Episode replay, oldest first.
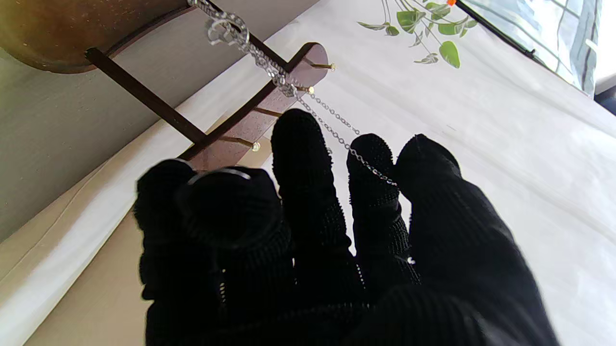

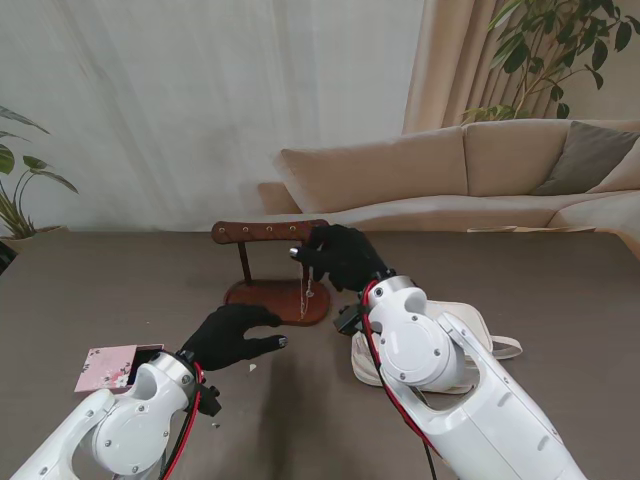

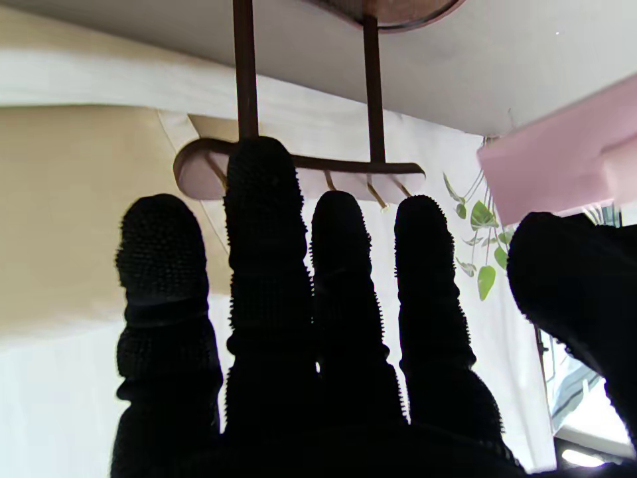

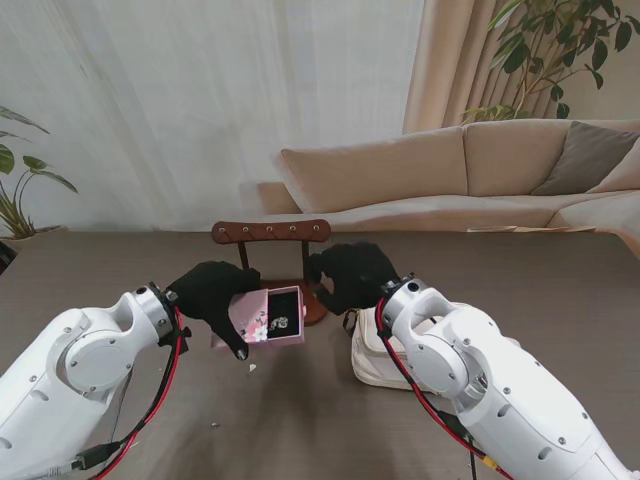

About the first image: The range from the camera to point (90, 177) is thirty-nine centimetres.
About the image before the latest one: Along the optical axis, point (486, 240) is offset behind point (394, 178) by fifty-nine centimetres.
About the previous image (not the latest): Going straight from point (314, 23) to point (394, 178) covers eighteen centimetres.
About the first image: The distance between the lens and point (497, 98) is seventy-four centimetres.
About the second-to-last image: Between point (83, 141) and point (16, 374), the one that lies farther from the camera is point (83, 141).
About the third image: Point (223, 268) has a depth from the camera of forty-one centimetres.
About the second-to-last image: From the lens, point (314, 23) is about thirty-seven centimetres away.
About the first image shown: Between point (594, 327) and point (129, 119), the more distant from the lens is point (594, 327).
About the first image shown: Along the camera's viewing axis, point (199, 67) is forty-six centimetres out.
